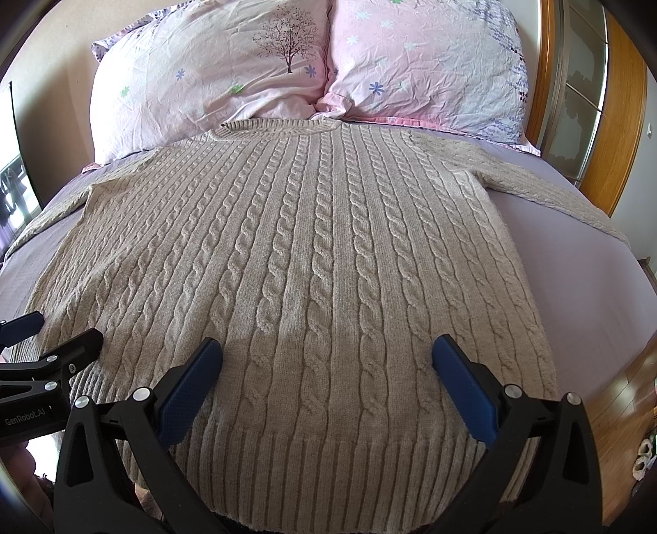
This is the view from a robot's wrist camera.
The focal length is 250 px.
1. depth of pixel (143, 372)
(A) 3.8 in
(B) 2.6 in
(C) 1.8 in
(A) 3.8 in
2. How far into the scene is pixel (203, 276), counting from the camera?
(A) 5.7 in
(B) 11.8 in
(A) 5.7 in
3. How far from the camera would you say pixel (150, 369) is?
(A) 32.7 in
(B) 7.9 in
(C) 16.1 in
(D) 3.9 in
(D) 3.9 in
4. Say the depth of pixel (456, 295).
(A) 9.0 in
(B) 3.1 in
(C) 1.8 in
(D) 5.3 in
(D) 5.3 in
5. Say the depth of pixel (219, 438).
(A) 1.7 in
(B) 2.4 in
(C) 4.7 in
(D) 3.3 in
(D) 3.3 in
6. What depth does the camera see pixel (414, 250) at?
(A) 6.3 in
(B) 13.4 in
(A) 6.3 in
7. Find the depth of pixel (379, 294).
(A) 5.4 in
(B) 2.8 in
(A) 5.4 in
8. I want to know how far pixel (456, 295) is from pixel (219, 438).
(A) 5.7 in
(B) 3.2 in
(A) 5.7 in
